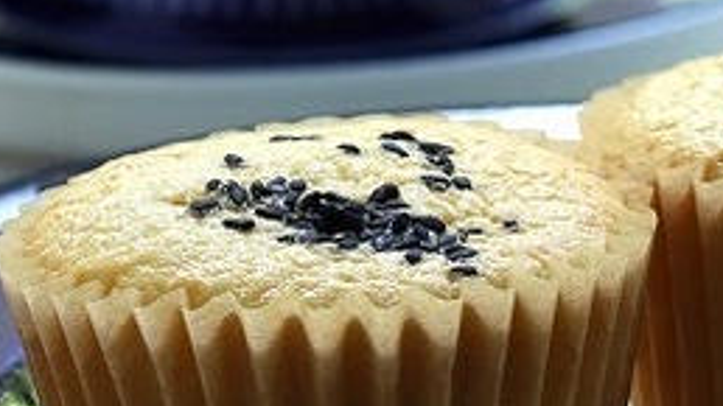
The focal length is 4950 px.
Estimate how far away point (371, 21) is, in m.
0.617
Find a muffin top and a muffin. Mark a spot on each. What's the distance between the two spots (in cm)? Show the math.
Muffin top: pixel (326, 217), depth ≈ 49.5 cm
Muffin: pixel (332, 354), depth ≈ 48.0 cm
Gap in the image plane ≈ 1.3 cm
Depth gap = 49.5 - 48.0 = 1.5 cm
Straight-line distance = √(gap in the image plane² + depth gap²) = √(1.3² + 1.5²) = 2.0 cm
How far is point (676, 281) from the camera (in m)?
0.516
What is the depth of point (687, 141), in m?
0.518
